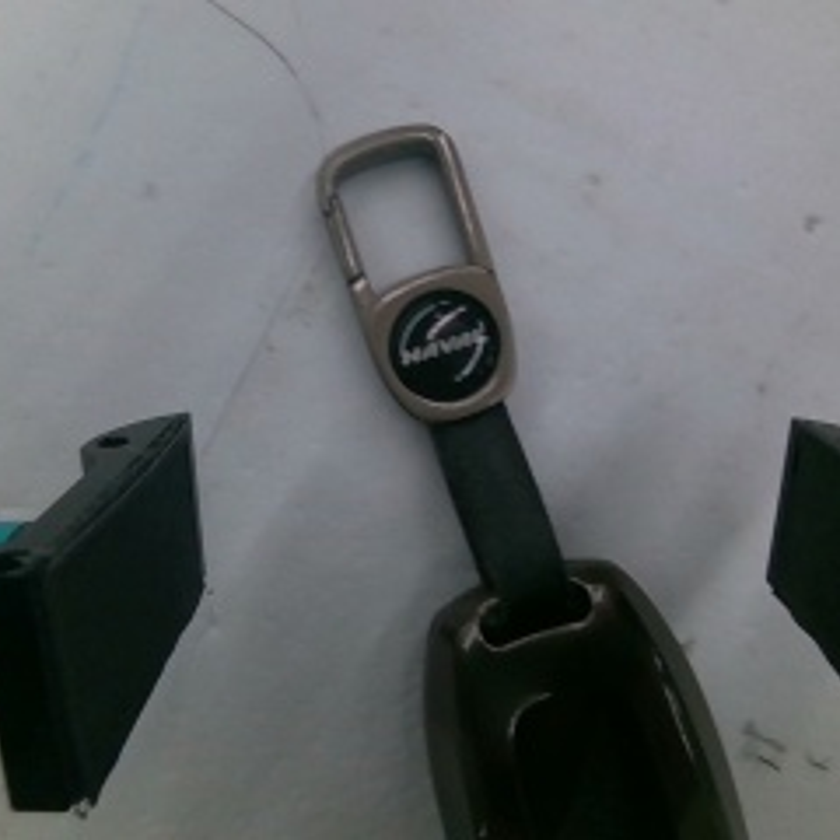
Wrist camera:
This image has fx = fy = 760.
In the real world, the longest dimension of the short black strap is about three centimetres.
The Euclidean distance from the short black strap near [481, 460] to the round black badge near [446, 334] measures two centimetres.
The distance from the camera to the round black badge is eleven centimetres.
From the image, the width of the short black strap is estimated at one centimetre.
The short black strap has a depth from the camera of eleven centimetres.
